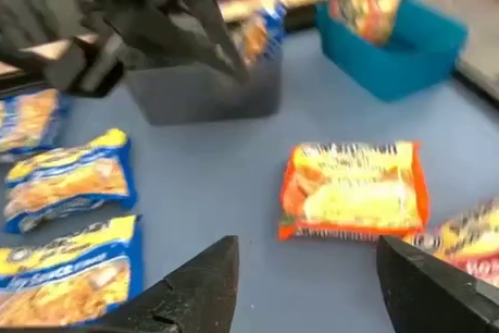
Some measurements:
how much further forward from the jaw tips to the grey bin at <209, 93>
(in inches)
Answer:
13.0 inches
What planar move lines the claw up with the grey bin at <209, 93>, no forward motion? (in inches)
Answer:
3.7 inches to the left, then 0.8 inches up
